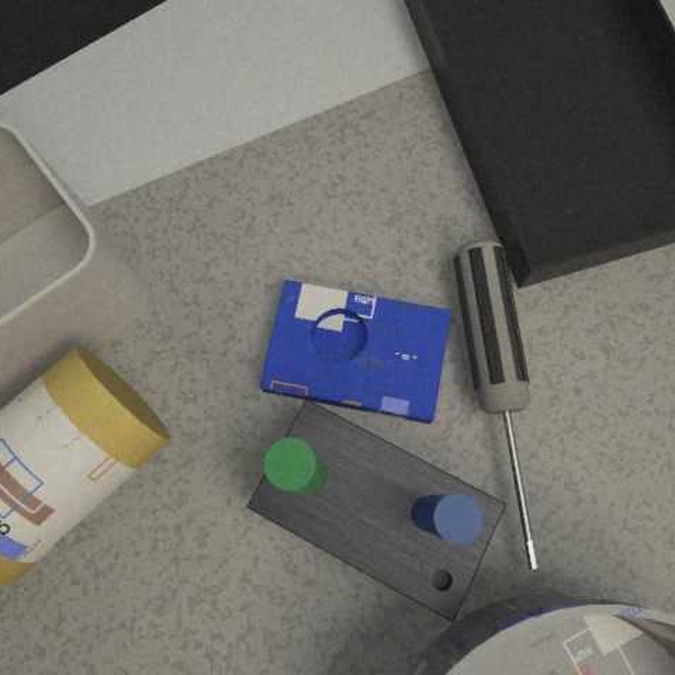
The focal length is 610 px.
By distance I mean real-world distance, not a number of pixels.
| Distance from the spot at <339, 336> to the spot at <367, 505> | 75 millimeters |
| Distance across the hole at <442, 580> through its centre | 7 millimeters |
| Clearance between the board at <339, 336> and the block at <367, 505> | 4 millimeters |
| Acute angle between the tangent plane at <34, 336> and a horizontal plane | 90 degrees |
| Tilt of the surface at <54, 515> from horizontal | 59 degrees |
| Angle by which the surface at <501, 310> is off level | 6 degrees |
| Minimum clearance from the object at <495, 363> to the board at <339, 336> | 4 millimeters |
